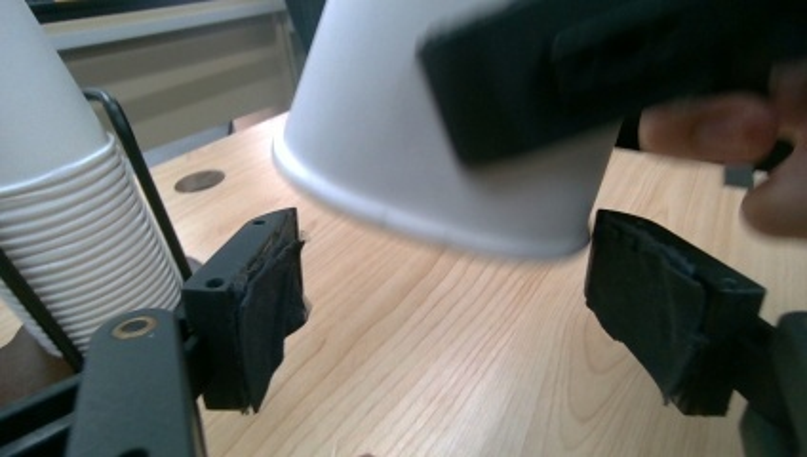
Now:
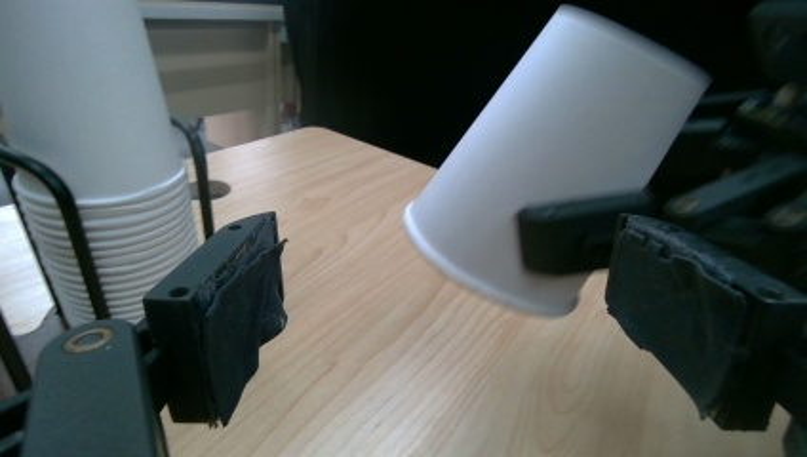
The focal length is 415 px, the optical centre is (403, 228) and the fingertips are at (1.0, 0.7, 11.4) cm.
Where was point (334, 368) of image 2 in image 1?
[323, 348]
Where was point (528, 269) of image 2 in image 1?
[467, 162]
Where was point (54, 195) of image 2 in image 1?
out of view
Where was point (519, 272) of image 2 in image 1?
[464, 176]
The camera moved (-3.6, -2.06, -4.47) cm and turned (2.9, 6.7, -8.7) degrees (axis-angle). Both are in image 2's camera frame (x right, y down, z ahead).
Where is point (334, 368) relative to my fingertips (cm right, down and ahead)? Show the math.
In image 1: (323, 348)
Lens distortion: small
Without the rotation = (323, 348) rotated by (-2.9, -6.7, 8.7) degrees = (250, 357)
Shift in x = 250 - 334 = -84 px
Pixels from centre = 250 - 403 = -153 px
Depth = (focal length × move right - pixels from centre × move ahead) / shift = (415 × (-3.6) - (-153) × (-4.47)) / (-84) = (-1494 - 683.91) / (-84) = -2177.91 / (-84) = 25.9 cm
Right of the camera = (x - centre x) × depth / focal length = (334 - 403) × 25.9 / 415 = -4.3 cm
Down from the camera = (y - centre y) × depth / focal length = (368 - 228) × 25.9 / 415 = 8.7 cm
From the fingertips = (right, down, depth) - fingertips = (-4.3, 8.7, 25.9) - (1.0, 0.7, 11.4) = (-5.3, 8.0, 14.5) cm
Between the fingers? no
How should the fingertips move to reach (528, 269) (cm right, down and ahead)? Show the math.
In image 1: (467, 162)
Lens distortion: small
Without the rotation = (467, 162) rotated by (-2.9, -6.7, 8.7) degrees = (425, 191)
Shift in x = 425 - 528 = -103 px
Pixels from centre = 425 - 403 = 22 px
Depth = (focal length × move right - pixels from centre × move ahead) / shift = (415 × (-3.6) - 22 × (-4.47)) / (-103) = (-1494 - (-98.34)) / (-103) = -1395.66 / (-103) = 13.6 cm
Right of the camera = (x - centre x) × depth / focal length = (528 - 403) × 13.6 / 415 = 4.1 cm
Down from the camera = (y - centre y) × depth / focal length = (269 - 228) × 13.6 / 415 = 1.3 cm
From the fingertips = (right, down, depth) - fingertips = (4.1, 1.3, 13.6) - (1.0, 0.7, 11.4) = (3.1, 0.6, 2.2) cm
Between the fingers? no
